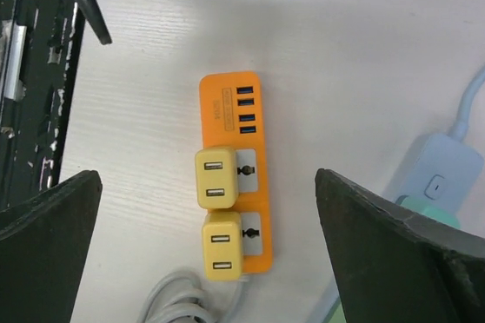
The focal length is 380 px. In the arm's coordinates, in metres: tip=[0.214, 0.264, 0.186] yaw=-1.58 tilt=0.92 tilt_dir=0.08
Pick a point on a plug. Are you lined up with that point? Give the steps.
Plug: pixel (222, 224)
Where the gripper would land if it went straight down: (223, 163)
Offset right in the image ≈ 0.000 m
Offset up in the image ≈ -0.041 m
Image right, in the arm's axes = (cos(yaw), sin(yaw)) = (cos(-1.58), sin(-1.58)) = (-0.009, -1.000)
Image up, in the arm's axes = (-sin(yaw), cos(yaw)) = (1.000, -0.009)
Move = offset right * image right + offset up * image up = 0.000 * (-0.009, -1.000) + (-0.041) * (1.000, -0.009) = (-0.041, 0.000) m
Target = tip + move = (0.214, 0.264) + (-0.041, 0.000) = (0.173, 0.264) m
Distance to move = sqrt((-0.041)^2 + 0.000^2) = 0.041 m
Lined up (within 0.02 m)? 0.041 >= 0.02, so no
